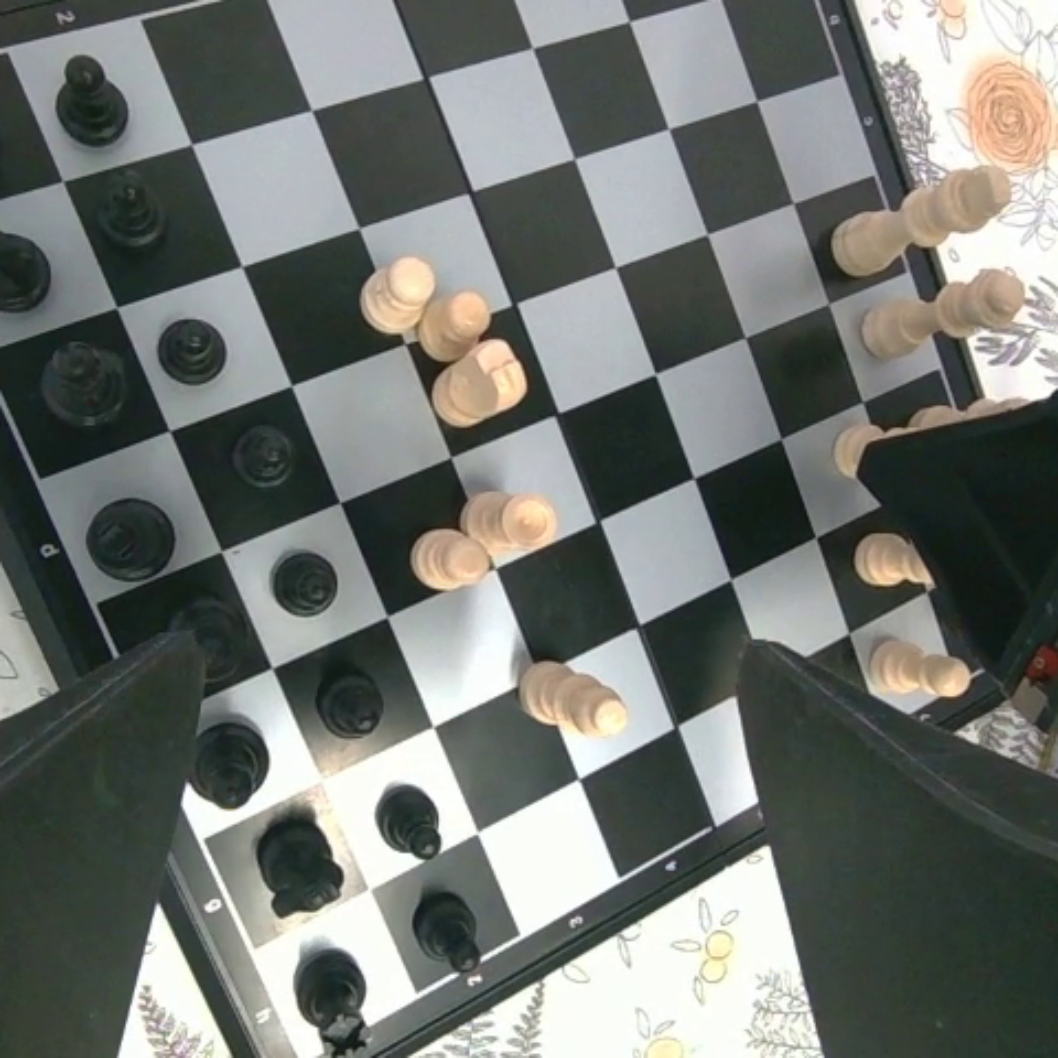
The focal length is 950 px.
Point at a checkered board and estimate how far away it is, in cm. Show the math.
Position in the image: (609, 153)
Endpoints: (16, 583), (896, 180)
Size in pixels = √((896 − 16)² + (583 − 180)²) = 968 px
Physical size ≈ 27.4 cm
Depth = focal length × physical size / size in pixels = 950 × 27.4 / 968 = 26.9 cm
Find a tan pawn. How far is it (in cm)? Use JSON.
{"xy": [395, 296], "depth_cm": 22.2}
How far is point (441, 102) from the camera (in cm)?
24.9
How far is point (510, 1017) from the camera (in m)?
0.271
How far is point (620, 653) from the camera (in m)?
0.264
